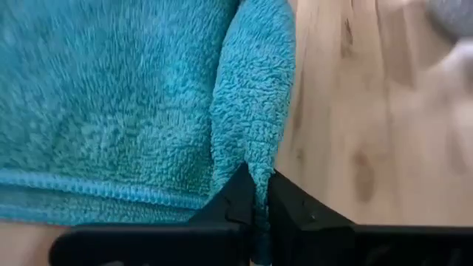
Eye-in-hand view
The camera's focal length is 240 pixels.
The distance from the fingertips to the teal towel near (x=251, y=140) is 2.0 cm.
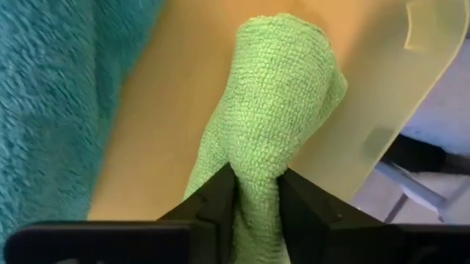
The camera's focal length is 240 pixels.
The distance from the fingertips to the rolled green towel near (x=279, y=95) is 4.0 cm.
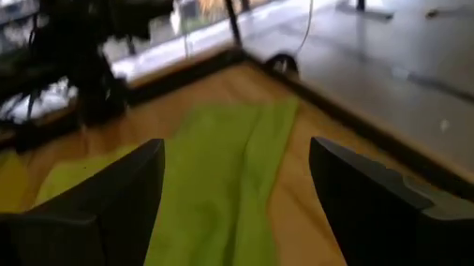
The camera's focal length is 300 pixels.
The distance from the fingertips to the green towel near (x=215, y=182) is 35.2 cm.
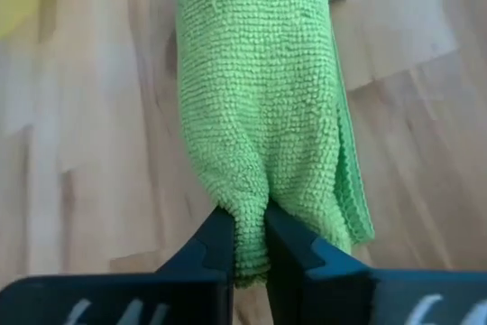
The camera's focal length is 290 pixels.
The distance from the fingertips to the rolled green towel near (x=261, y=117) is 3.6 cm.
